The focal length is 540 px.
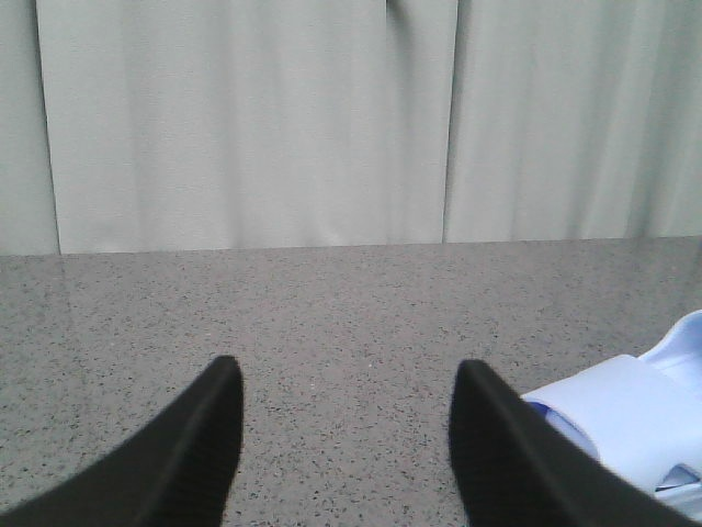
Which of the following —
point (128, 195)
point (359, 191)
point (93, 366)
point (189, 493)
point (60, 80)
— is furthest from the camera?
point (359, 191)

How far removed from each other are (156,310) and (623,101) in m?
0.577

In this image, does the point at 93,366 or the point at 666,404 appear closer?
the point at 666,404

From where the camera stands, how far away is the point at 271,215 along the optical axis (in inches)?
24.92

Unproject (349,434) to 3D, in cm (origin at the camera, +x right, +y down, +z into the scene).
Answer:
(-0.1, 12.2, 34.5)

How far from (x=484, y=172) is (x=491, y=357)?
0.279 m

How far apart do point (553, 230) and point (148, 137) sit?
19.96 inches

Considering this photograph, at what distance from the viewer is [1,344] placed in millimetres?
419

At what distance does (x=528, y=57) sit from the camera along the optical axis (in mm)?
619

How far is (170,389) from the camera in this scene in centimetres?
37.9

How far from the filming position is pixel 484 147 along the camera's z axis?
637mm

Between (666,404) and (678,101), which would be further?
(678,101)

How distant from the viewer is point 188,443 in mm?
78

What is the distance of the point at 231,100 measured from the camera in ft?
1.892

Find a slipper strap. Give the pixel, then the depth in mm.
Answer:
(631, 412), 293 mm

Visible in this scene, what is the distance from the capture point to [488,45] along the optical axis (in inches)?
23.37

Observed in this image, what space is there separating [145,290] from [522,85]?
1.529 ft

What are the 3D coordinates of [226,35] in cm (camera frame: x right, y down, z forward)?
(-12.7, -20.9, 55.1)
